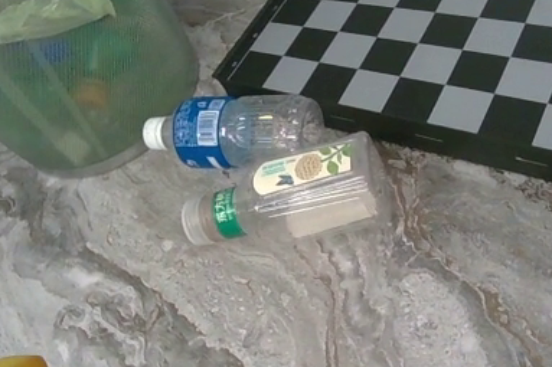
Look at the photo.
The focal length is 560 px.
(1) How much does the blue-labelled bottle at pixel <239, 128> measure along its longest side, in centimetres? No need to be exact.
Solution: Around 17cm
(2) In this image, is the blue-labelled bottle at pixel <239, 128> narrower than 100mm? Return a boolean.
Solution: True
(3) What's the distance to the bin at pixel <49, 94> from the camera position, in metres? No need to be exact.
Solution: Around 0.47m
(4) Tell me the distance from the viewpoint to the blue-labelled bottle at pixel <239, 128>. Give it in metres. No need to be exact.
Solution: Around 0.46m
